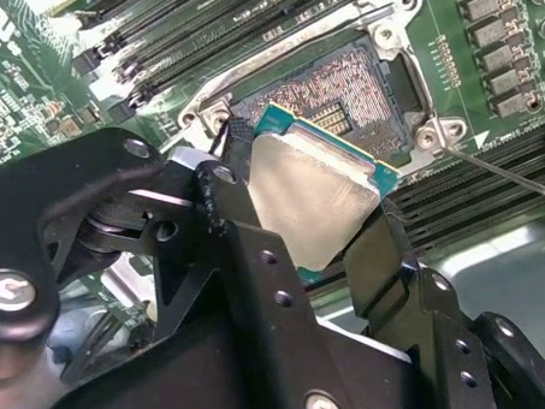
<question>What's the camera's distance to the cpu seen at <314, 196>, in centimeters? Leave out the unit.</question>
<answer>14.3</answer>
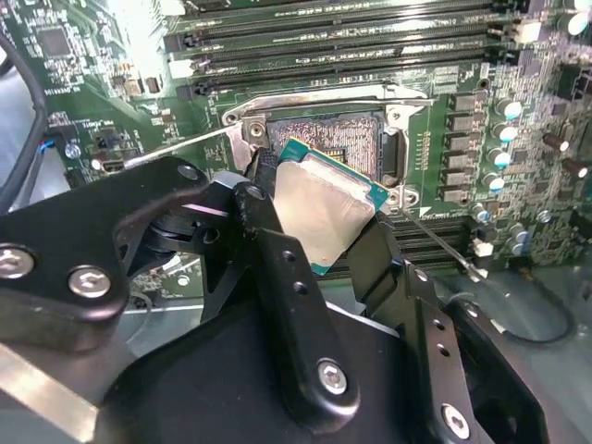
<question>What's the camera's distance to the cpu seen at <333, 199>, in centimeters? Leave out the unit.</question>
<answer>14.0</answer>
